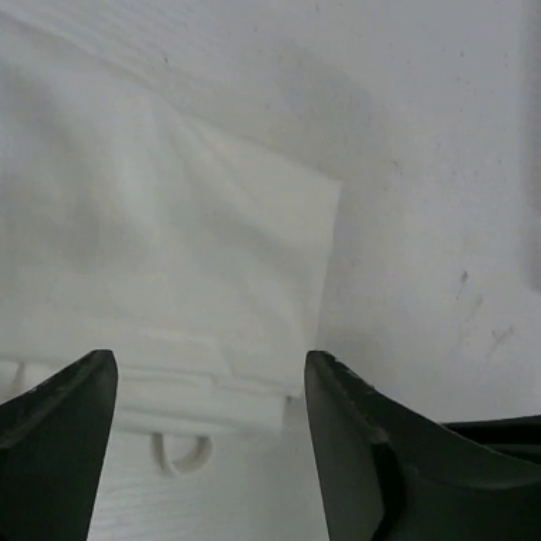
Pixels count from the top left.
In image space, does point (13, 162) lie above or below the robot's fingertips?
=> above
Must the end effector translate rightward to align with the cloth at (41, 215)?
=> no
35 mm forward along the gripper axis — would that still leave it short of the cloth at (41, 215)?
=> yes
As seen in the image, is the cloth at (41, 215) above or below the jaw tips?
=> above
